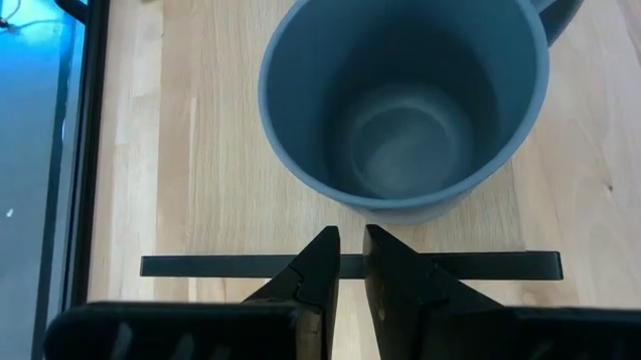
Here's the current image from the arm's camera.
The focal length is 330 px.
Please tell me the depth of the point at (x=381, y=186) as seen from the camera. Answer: around 17.2 cm
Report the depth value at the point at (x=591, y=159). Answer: around 28.5 cm
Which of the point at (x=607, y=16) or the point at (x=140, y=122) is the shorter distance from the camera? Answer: the point at (x=607, y=16)
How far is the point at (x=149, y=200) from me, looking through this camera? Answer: around 40.3 cm
